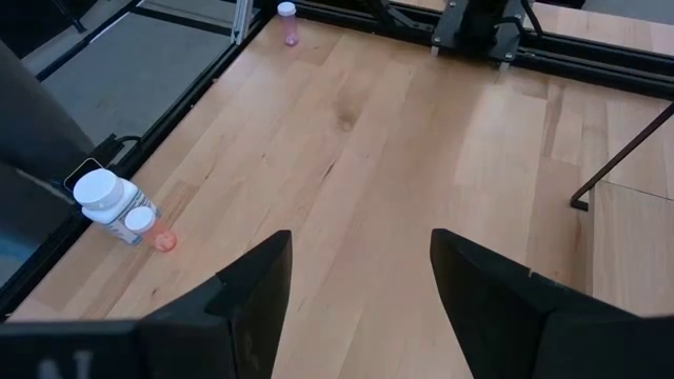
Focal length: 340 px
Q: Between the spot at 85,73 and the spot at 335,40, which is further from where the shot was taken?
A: That would be the spot at 85,73.
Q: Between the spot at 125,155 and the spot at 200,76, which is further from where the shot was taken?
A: That would be the spot at 200,76.
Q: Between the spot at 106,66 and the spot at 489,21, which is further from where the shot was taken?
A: That would be the spot at 106,66.
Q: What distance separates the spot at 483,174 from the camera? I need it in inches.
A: Somewhere near 16.4 in.
